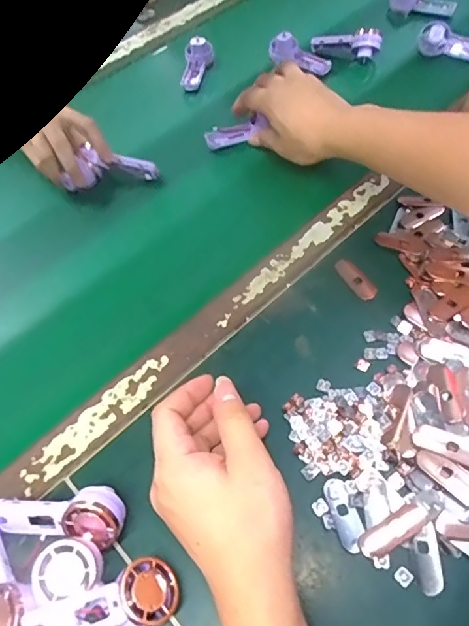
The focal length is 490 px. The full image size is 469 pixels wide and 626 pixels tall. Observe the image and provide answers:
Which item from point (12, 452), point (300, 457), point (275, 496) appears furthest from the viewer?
point (12, 452)

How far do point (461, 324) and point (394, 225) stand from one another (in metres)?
0.133

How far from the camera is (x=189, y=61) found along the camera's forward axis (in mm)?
669

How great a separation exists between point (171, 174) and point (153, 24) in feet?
0.976

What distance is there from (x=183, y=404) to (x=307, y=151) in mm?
291

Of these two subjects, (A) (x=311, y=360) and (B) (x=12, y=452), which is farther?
(B) (x=12, y=452)

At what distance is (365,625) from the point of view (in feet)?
1.057

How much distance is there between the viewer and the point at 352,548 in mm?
344

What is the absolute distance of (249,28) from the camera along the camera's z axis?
0.756 meters

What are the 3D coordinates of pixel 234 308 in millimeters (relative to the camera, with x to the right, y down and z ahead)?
(0, -5, 456)

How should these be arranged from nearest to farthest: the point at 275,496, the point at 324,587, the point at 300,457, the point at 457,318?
the point at 275,496, the point at 324,587, the point at 300,457, the point at 457,318

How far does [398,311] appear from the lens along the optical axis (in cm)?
44.2

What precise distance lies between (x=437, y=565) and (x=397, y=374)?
0.140m

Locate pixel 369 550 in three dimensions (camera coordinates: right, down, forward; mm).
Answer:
(93, 164, 340)

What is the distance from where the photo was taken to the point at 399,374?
1.331 feet

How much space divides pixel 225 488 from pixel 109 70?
62.7 centimetres

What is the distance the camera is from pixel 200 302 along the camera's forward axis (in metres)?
0.633

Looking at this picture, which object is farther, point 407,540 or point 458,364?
point 458,364

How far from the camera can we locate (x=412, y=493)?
1.179ft

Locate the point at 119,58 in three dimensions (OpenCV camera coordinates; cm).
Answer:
(-16.2, -35.8, 69.1)

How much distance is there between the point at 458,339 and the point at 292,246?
0.578 ft

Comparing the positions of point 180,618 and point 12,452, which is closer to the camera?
point 180,618

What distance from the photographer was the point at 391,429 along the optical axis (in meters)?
0.380
